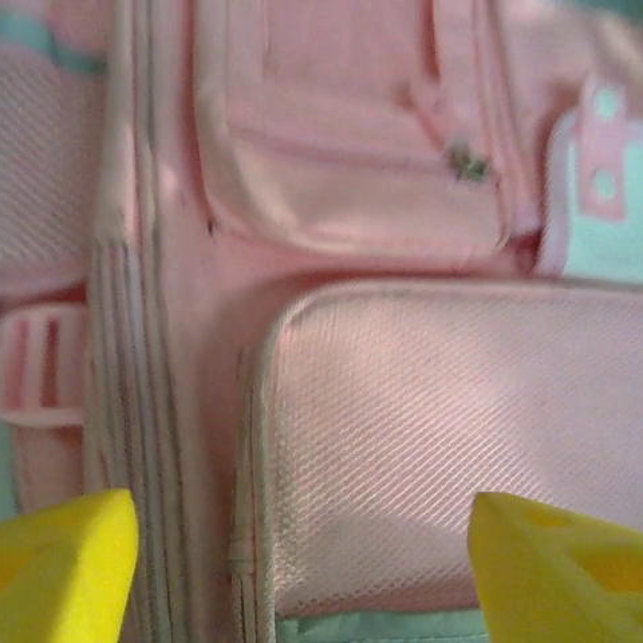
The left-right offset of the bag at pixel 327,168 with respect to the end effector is 8 mm right.
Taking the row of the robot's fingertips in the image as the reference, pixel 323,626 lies below it.
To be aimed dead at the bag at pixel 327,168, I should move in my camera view up.
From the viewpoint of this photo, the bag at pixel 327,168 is 163 mm away.
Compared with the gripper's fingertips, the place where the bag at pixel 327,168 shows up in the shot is higher.
